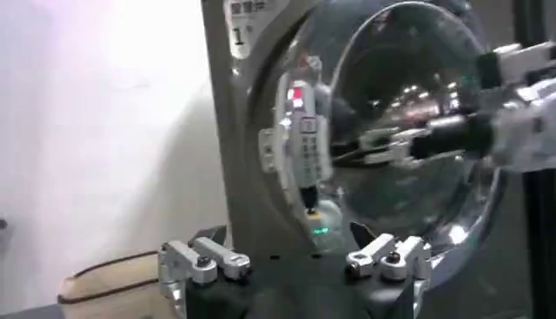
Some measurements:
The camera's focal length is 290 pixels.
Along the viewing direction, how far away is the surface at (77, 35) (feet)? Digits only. 4.1
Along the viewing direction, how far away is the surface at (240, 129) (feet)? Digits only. 1.8
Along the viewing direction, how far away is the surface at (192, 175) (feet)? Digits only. 4.5
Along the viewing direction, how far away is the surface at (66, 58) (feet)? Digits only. 4.1
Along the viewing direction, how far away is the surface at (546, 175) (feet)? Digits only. 2.1
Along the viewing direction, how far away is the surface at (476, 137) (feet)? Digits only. 1.1
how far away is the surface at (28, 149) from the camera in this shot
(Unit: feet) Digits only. 4.1
